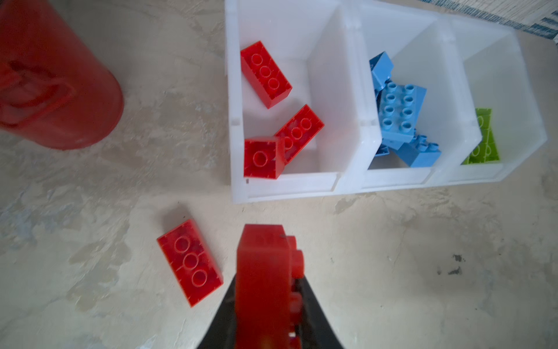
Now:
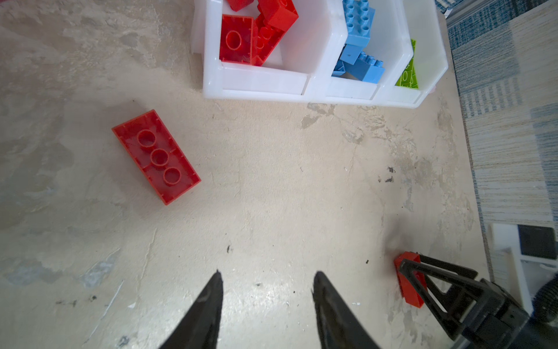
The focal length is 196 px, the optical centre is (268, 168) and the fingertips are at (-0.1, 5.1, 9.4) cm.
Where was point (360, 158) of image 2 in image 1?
[410, 245]
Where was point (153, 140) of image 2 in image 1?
[186, 246]
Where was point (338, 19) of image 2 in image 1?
[370, 125]
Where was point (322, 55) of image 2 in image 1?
[352, 159]
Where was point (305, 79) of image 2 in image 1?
[334, 178]
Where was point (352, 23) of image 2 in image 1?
[391, 118]
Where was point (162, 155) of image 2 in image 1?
[193, 259]
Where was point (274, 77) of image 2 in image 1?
[300, 180]
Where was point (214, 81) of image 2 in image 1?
[241, 193]
